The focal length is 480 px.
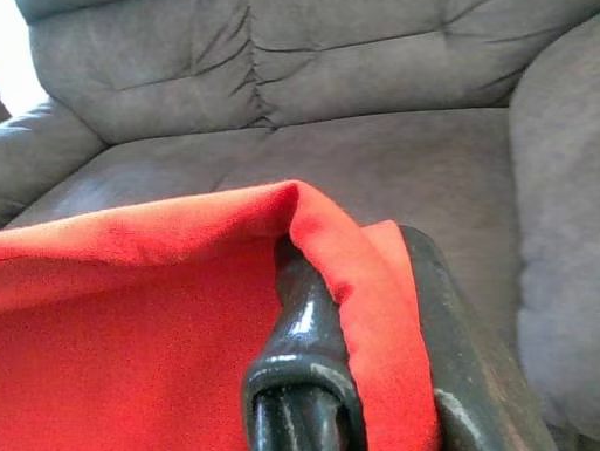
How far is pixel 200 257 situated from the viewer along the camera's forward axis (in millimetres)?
82

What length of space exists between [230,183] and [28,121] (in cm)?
64.0

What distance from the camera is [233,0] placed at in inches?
35.50

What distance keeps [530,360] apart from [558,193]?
6.25 inches

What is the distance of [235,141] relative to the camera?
931 millimetres

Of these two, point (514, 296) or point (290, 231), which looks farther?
point (514, 296)

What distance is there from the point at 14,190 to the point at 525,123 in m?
0.956

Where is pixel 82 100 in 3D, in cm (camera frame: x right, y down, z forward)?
(-52.1, -29.9, 110.5)

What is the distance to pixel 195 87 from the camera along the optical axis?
38.43 inches

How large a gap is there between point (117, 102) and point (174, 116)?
0.168m

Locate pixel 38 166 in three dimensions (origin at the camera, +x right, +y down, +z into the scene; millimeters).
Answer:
(-577, -129, 1018)

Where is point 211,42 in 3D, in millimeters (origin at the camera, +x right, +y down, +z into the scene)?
(-180, -368, 937)

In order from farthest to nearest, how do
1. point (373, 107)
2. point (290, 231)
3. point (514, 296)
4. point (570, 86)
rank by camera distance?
1. point (373, 107)
2. point (570, 86)
3. point (514, 296)
4. point (290, 231)

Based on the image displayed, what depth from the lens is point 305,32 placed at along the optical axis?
848mm

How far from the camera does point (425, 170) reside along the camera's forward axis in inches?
25.10

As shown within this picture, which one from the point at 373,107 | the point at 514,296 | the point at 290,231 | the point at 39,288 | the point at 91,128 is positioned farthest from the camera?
the point at 91,128

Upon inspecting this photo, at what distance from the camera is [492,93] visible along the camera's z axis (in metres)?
0.742

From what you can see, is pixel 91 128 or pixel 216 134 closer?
pixel 216 134

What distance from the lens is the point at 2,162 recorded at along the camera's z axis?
3.228 ft

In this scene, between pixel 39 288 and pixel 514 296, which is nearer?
pixel 39 288

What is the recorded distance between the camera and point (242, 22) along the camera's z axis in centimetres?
91.0

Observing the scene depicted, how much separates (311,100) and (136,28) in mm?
429

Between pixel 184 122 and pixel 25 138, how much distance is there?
1.236 feet
